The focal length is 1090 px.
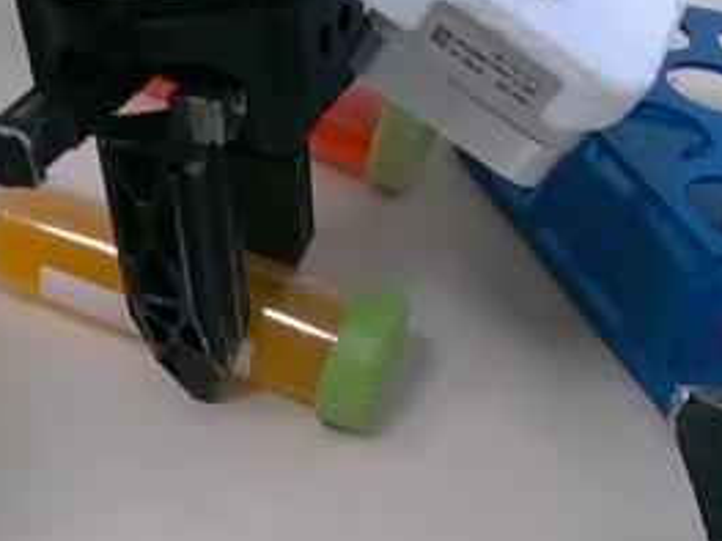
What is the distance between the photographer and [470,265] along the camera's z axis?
312 mm

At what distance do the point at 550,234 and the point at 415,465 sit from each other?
0.311 feet

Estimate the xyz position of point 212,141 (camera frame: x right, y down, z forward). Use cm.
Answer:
(-2.8, -2.4, 20.6)

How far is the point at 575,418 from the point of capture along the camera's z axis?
273mm

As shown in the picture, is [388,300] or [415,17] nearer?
[415,17]

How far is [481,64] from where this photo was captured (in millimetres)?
192

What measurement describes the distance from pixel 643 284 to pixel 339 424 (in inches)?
3.50

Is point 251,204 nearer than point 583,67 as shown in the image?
No

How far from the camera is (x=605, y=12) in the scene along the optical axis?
0.194 meters

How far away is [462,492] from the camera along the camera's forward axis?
9.60 inches

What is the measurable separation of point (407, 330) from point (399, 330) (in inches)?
1.09

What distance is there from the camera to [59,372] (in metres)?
0.244

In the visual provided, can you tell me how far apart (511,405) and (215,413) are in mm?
74

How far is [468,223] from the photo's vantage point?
328mm

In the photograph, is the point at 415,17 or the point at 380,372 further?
the point at 380,372

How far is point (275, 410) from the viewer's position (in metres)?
0.250

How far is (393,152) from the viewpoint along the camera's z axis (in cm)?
32.3

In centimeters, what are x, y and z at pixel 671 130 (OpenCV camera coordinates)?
(7.9, -3.5, 30.1)

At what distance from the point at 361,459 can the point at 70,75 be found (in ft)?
0.344

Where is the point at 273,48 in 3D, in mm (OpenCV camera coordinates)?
(-16, -39, 196)

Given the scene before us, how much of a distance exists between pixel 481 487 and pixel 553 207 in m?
0.097
